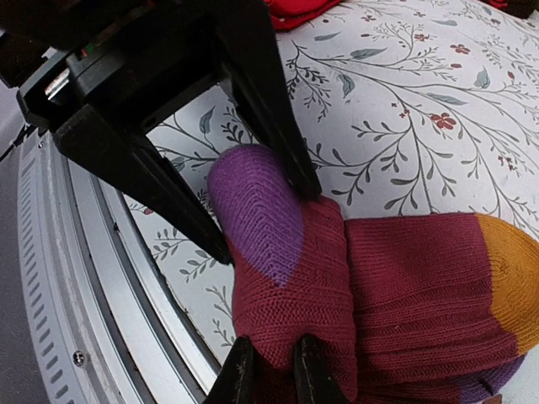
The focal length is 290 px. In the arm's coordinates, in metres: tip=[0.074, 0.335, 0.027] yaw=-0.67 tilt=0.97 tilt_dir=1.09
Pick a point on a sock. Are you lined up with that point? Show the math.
Sock: at (287, 243)
Spot straight below the gripper: (290, 346)
Gap right in the image ~ 0.010 m
Gap up in the image ~ 0.032 m
Image right, in the arm's axes = (cos(yaw), sin(yaw)) = (cos(-0.67), sin(-0.67)) = (0.784, -0.621)
Image up, in the arm's axes = (-sin(yaw), cos(yaw)) = (0.621, 0.784)
Move = gap right * image right + gap up * image up = 0.010 * (0.784, -0.621) + 0.032 * (0.621, 0.784) = (0.028, 0.019) m
Target = tip + move = (0.074, 0.335) + (0.028, 0.019) = (0.102, 0.354) m
Length of the move = sqrt(0.028**2 + 0.019**2) = 0.034 m
Lined up (within 0.02 m)? 0.034 >= 0.02, so no
